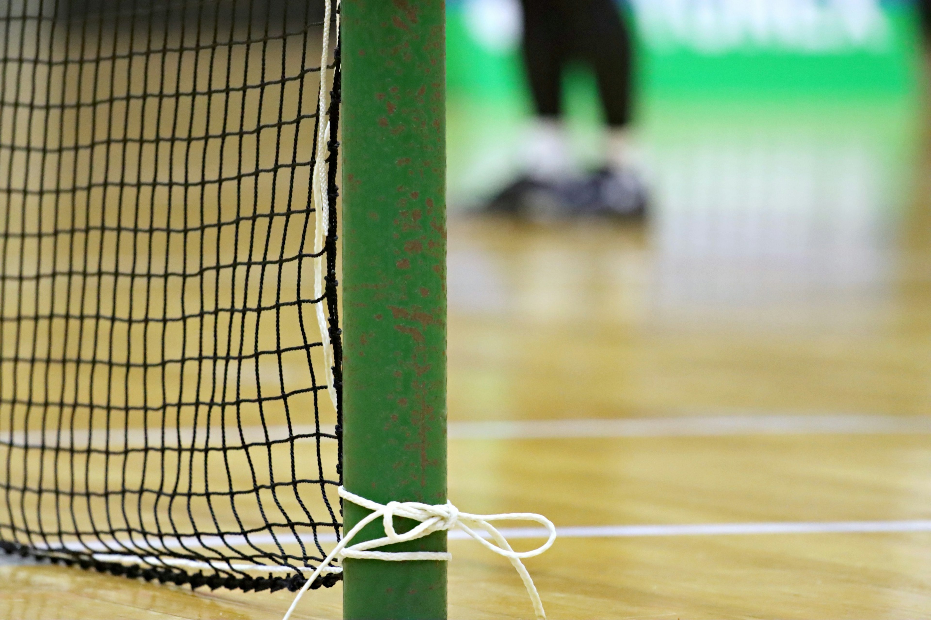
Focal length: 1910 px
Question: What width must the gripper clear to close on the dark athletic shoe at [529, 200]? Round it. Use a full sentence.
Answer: The span of the dark athletic shoe at [529, 200] from edge to edge is 0.1 metres.

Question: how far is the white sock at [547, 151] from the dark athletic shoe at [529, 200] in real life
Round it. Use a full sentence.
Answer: Going straight from the dark athletic shoe at [529, 200] to the white sock at [547, 151] covers 0.1 metres.

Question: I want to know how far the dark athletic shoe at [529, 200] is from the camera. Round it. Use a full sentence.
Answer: By my estimate, the dark athletic shoe at [529, 200] is 4.2 metres from the camera.

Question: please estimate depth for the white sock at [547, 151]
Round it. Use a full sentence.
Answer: In camera coordinates, the white sock at [547, 151] has a depth of 4.1 metres.

